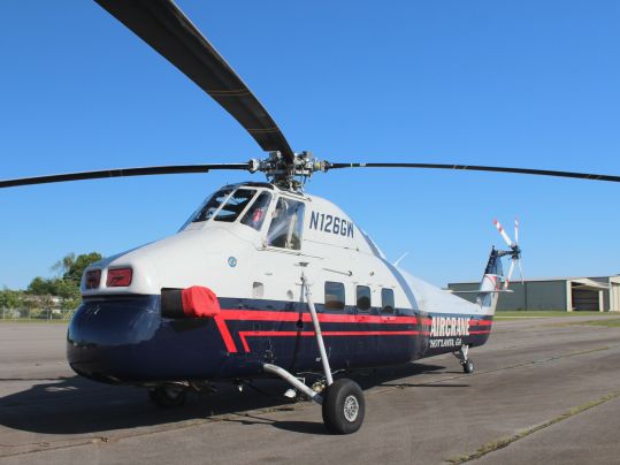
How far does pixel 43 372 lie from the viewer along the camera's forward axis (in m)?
15.4

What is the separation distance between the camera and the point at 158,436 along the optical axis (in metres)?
7.96

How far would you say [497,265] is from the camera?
18813 millimetres

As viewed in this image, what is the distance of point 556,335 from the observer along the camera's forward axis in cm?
3538

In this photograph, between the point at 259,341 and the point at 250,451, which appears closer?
the point at 250,451

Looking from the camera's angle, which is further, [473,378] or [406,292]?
[473,378]

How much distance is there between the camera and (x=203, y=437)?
26.0ft

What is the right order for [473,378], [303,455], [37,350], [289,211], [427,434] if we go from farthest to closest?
[37,350]
[473,378]
[289,211]
[427,434]
[303,455]

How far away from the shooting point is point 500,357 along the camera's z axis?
21668 millimetres

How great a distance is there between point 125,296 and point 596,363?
16765 mm

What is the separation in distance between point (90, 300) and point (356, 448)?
3924 mm

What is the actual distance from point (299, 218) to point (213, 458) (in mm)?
4361

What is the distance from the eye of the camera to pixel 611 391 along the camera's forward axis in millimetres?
12888

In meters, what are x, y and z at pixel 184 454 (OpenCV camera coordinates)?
(-1.48, 2.62, 7.08)

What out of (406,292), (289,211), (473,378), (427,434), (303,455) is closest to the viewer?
(303,455)

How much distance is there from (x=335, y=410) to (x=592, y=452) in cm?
319

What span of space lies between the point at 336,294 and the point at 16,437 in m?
5.20

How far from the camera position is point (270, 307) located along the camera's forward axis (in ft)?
29.3

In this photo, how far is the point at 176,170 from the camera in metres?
9.15

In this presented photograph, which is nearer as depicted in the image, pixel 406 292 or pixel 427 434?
pixel 427 434

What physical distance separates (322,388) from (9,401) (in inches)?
229

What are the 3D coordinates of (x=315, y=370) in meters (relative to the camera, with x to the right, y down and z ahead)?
(0.09, 2.25, 9.88)

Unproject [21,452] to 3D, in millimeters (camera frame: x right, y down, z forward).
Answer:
(-3396, 2591, 6996)
